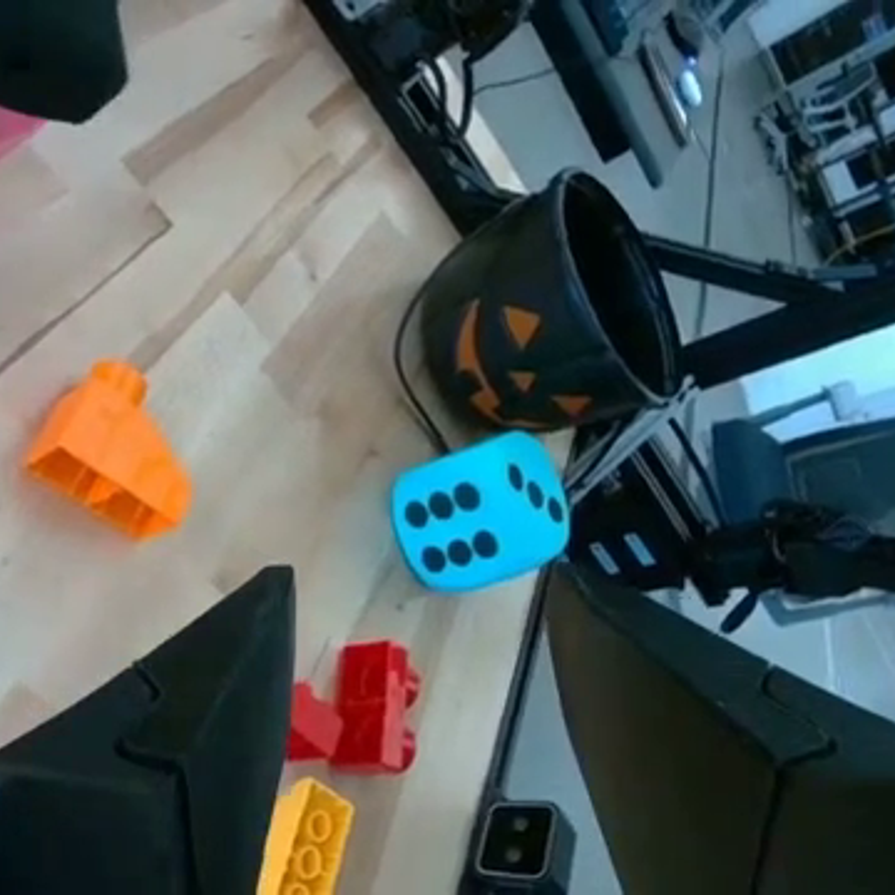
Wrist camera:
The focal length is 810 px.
- Fingers closer to the black bucket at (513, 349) or the teal die?
- the teal die
